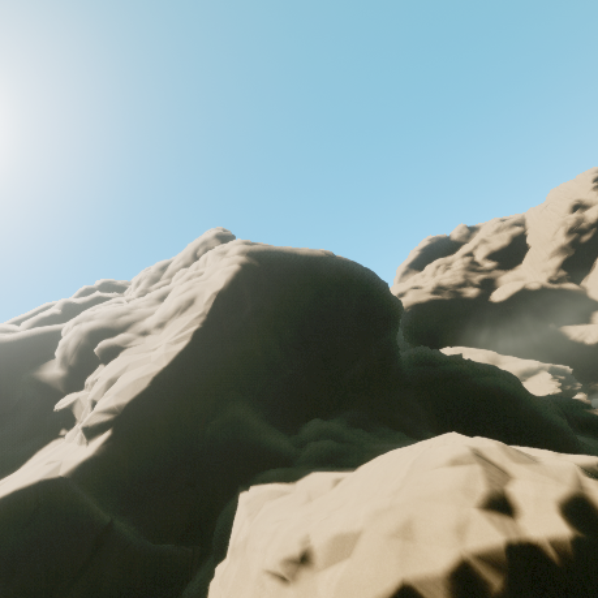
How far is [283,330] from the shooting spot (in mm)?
20706

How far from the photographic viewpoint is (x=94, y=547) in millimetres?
11201

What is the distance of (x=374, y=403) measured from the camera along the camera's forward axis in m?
19.0

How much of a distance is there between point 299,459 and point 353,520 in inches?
204

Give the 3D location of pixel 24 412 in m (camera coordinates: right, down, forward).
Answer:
(-14.16, 5.87, 20.14)

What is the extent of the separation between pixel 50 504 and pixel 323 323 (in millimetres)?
13558

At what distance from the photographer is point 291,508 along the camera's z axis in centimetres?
888

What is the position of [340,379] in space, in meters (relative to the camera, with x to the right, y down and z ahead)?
(1.97, 4.01, 20.19)

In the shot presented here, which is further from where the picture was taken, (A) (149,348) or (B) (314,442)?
(A) (149,348)

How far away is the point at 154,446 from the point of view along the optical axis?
12575 millimetres

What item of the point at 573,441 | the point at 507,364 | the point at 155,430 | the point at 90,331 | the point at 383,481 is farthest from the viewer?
the point at 507,364

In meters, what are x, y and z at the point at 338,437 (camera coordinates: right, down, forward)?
(1.30, 4.78, 14.06)

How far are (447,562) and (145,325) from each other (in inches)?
737

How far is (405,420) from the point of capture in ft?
58.2

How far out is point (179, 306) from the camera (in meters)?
21.0

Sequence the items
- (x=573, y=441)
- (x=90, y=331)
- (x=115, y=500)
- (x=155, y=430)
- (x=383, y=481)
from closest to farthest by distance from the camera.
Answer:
(x=383, y=481) < (x=115, y=500) < (x=155, y=430) < (x=573, y=441) < (x=90, y=331)

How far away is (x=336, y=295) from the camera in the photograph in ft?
76.8

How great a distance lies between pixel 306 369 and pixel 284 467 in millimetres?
7929

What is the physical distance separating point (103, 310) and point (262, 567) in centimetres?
2119

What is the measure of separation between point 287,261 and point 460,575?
20.5 metres

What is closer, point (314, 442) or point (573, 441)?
point (314, 442)

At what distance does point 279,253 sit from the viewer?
26183 millimetres

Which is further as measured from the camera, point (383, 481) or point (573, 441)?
point (573, 441)
